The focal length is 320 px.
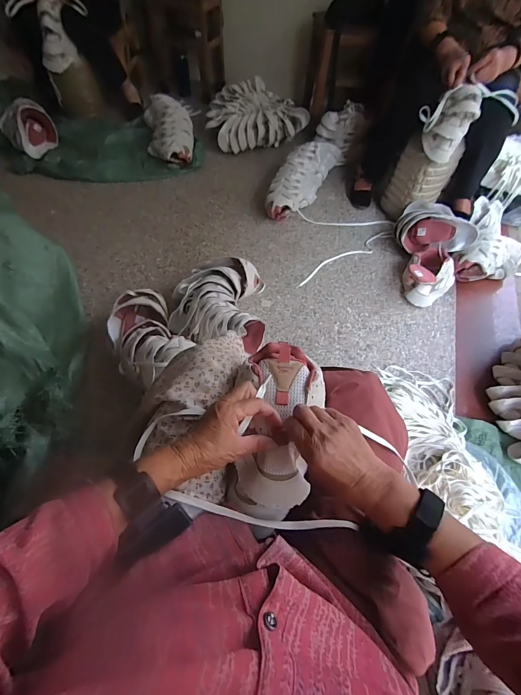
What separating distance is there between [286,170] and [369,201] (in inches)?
16.10

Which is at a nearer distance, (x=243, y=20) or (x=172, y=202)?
(x=172, y=202)

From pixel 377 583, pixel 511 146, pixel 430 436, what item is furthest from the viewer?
pixel 511 146

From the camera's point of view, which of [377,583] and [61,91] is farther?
[61,91]

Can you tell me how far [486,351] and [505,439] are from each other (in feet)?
1.08

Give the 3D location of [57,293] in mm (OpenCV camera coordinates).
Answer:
(-625, -165, 1000)

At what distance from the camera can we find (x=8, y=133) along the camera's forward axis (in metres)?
1.49

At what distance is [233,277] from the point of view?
3.312ft

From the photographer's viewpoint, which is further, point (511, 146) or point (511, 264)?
point (511, 146)

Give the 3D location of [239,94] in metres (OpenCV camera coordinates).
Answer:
(-0.112, -1.340, 1.717)

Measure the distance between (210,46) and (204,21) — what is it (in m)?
0.11

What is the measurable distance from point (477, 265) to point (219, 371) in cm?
111.4

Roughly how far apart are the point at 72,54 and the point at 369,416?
2.03 metres

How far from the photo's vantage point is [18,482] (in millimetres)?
696

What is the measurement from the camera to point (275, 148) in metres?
1.69

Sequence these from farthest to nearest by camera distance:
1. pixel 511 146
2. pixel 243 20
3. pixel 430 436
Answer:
pixel 243 20 > pixel 511 146 > pixel 430 436

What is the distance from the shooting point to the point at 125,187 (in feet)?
4.66

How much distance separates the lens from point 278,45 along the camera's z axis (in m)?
1.83

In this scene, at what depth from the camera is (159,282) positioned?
3.704 feet

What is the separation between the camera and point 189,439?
0.37m

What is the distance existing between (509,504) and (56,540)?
0.94m

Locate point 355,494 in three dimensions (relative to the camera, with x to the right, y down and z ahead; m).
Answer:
(0.100, 0.155, 0.342)

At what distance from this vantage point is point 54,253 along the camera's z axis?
1.03 m
